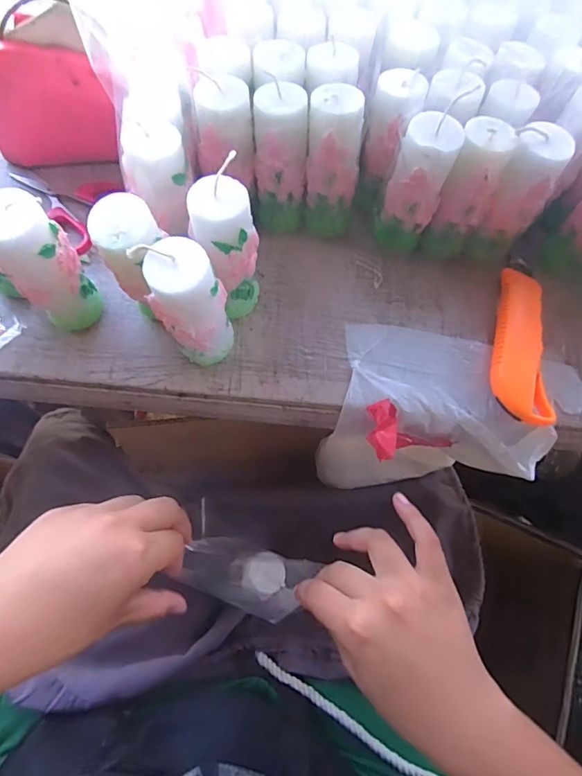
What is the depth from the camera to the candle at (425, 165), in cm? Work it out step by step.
Edges: (455, 98), (394, 250)
Actual size across the view ≈ 12.3 cm
Size in the image = √((455 − 394)² + (250 − 98)²) = 164 px
Focal length ≈ 460 px
Distance = focal length × actual size ÷ size in the image = 460 × 12.3 ÷ 164 = 34.5 cm
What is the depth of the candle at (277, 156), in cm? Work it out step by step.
Edges: (280, 81), (280, 232)
Actual size across the view ≈ 11.6 cm
Size in the image = 232 − 81 = 151 px
Distance = focal length × actual size ÷ size in the image = 460 × 11.6 ÷ 151 = 35.3 cm
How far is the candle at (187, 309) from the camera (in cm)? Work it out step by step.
Edges: (158, 241), (219, 362)
Actual size across the view ≈ 9.0 cm
Size in the image = √((219 − 158)² + (362 − 241)²) = 136 px
Distance = focal length × actual size ÷ size in the image = 460 × 9.0 ÷ 136 = 30.4 cm
